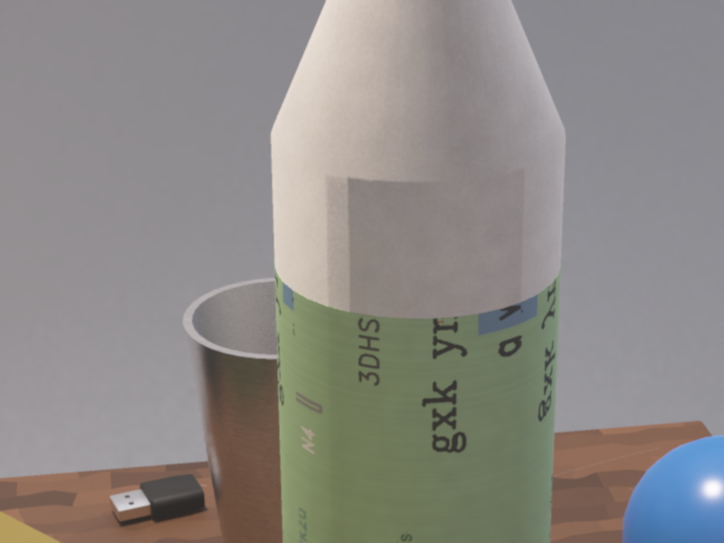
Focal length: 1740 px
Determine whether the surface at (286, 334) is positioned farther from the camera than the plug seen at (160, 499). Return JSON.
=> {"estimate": false}
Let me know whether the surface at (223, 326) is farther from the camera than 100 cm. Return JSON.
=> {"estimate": false}
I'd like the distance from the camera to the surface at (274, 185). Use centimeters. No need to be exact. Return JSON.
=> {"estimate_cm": 45}
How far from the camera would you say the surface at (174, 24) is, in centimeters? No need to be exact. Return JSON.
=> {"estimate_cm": 372}
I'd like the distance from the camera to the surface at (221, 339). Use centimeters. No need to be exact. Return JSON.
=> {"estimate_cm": 61}
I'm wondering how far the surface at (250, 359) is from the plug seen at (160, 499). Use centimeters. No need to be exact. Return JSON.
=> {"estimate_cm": 10}
